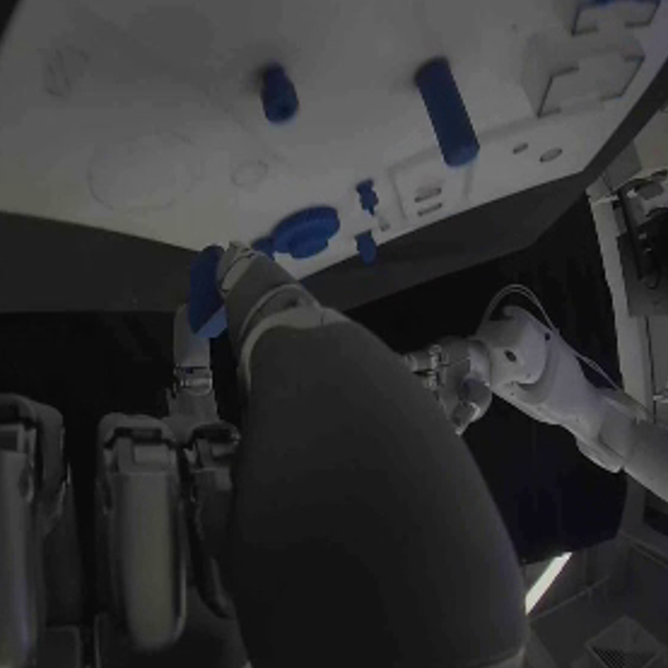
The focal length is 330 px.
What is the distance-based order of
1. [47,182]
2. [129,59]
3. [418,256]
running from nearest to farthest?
[129,59], [47,182], [418,256]

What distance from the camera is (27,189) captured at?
0.11 m

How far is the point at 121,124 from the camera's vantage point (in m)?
0.11

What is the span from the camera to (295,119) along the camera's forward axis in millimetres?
138

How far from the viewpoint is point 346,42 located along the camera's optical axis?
0.11 meters

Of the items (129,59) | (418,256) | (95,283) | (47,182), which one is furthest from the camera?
(418,256)

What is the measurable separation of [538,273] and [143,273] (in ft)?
5.25

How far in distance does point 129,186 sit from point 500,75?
21.2 centimetres

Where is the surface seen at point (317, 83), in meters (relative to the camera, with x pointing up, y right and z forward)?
(0.083, -0.003, 0.121)

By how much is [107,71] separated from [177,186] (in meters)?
0.09

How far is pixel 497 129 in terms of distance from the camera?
217 mm

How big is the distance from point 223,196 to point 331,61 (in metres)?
0.11

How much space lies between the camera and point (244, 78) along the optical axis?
0.344 feet

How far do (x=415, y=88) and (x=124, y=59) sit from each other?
0.12 metres

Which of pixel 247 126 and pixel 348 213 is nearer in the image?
pixel 247 126

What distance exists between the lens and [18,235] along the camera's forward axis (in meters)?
0.13

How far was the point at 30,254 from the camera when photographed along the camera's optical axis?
0.15 m

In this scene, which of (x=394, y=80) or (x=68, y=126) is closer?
(x=68, y=126)

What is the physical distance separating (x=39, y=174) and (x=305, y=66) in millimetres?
125

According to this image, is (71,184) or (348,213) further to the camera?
(348,213)

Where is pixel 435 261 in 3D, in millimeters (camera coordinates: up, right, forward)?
(114, 199, 629)

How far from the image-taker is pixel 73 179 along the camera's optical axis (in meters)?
0.12

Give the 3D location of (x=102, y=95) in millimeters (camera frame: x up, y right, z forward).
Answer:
(79, -83, 93)
